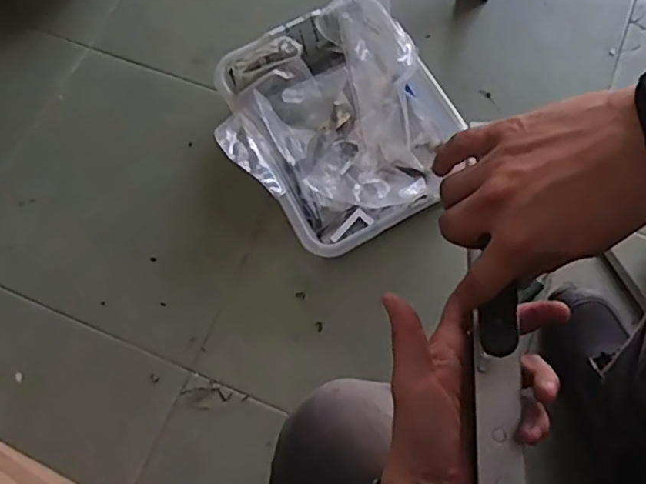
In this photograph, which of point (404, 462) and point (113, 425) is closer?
point (404, 462)

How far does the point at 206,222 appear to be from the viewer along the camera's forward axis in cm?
90.8

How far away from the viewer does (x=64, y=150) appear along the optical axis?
97.9 cm

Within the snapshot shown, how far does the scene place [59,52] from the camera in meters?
1.043

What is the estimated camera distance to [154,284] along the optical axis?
89.1 cm

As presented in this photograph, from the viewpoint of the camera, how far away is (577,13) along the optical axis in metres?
0.976

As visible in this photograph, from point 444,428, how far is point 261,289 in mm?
503

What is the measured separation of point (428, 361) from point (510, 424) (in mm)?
69

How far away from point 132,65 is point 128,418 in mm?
557

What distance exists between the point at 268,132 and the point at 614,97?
0.600m

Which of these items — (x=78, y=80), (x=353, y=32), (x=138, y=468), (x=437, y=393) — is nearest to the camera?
(x=437, y=393)

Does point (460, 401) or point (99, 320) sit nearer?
point (460, 401)

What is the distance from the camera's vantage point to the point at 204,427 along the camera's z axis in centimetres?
80.9

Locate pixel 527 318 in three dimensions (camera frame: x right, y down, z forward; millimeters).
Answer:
(142, 53, 424)

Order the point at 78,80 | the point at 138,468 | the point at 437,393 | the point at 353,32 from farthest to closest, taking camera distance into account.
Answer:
1. the point at 78,80
2. the point at 353,32
3. the point at 138,468
4. the point at 437,393

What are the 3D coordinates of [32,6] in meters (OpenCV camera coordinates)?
(-0.505, -0.411, 1.063)

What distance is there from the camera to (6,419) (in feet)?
2.761

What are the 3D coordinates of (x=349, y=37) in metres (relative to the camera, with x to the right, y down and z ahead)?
(0.039, -0.301, 0.884)

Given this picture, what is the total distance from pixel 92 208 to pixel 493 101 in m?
0.638

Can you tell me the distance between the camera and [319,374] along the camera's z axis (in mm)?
821

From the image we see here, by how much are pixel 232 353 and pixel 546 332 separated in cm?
41.4

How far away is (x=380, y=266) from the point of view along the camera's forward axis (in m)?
0.837

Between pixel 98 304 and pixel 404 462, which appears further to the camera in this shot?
pixel 98 304
